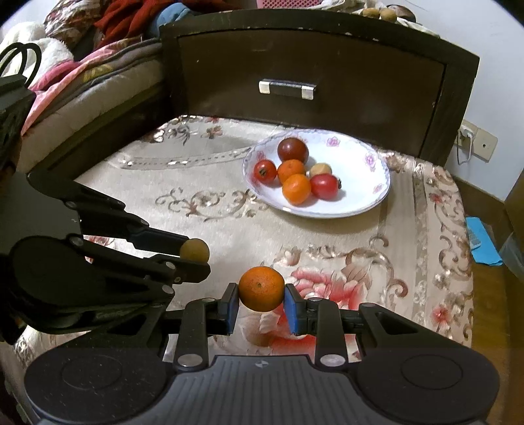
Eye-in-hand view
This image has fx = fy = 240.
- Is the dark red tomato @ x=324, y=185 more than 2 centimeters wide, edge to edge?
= yes
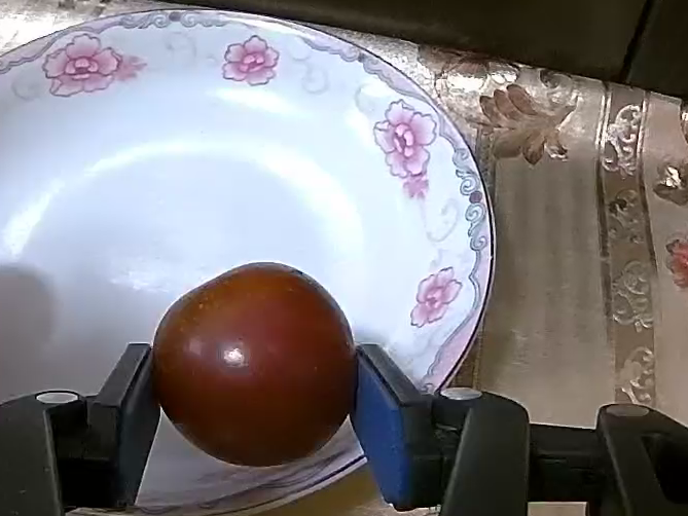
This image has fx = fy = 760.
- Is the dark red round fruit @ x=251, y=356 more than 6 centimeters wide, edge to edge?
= no
